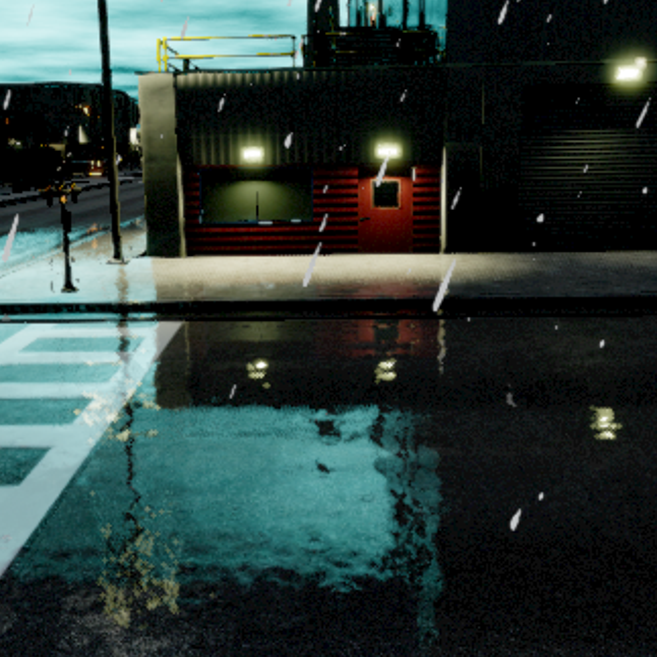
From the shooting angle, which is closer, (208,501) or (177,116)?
(208,501)

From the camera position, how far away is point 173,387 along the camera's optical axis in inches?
346

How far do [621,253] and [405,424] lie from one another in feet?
40.2

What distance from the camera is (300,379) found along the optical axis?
9.10m

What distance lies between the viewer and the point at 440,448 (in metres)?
7.12

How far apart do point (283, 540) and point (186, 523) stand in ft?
2.86

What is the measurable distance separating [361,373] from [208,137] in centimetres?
1006

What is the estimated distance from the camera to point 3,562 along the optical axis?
16.9 feet

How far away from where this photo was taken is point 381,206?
57.6ft

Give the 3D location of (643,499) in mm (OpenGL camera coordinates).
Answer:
(2774, -1465, -6200)

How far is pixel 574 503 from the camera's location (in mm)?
6118

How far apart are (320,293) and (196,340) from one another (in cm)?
311

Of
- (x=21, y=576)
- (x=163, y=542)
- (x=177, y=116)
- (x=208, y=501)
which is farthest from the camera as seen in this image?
(x=177, y=116)

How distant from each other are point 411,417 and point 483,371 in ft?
6.62

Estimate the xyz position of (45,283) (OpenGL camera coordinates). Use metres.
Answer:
(-6.35, 1.05, -14.16)

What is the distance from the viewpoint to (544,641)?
4516 millimetres

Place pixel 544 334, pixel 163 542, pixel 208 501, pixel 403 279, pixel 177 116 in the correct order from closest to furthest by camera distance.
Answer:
pixel 163 542 < pixel 208 501 < pixel 544 334 < pixel 403 279 < pixel 177 116

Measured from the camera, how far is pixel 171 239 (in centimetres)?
1725

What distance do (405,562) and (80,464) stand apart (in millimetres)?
3451

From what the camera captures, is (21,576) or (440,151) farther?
(440,151)

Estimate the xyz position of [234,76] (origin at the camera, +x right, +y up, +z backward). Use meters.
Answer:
(-2.48, 6.68, -16.34)

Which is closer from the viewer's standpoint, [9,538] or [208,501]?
[9,538]

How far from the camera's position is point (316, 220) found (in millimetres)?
17469
